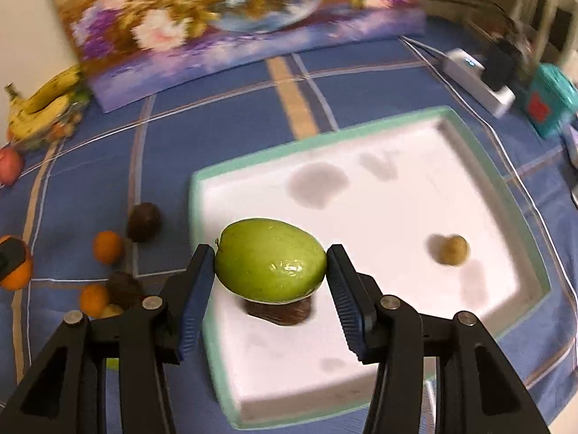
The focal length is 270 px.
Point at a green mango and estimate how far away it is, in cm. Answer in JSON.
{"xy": [265, 259], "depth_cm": 10.3}
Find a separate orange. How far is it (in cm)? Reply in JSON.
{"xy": [109, 249], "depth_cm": 23.2}
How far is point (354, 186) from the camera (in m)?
0.250
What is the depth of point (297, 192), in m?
0.257
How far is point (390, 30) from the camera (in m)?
0.373
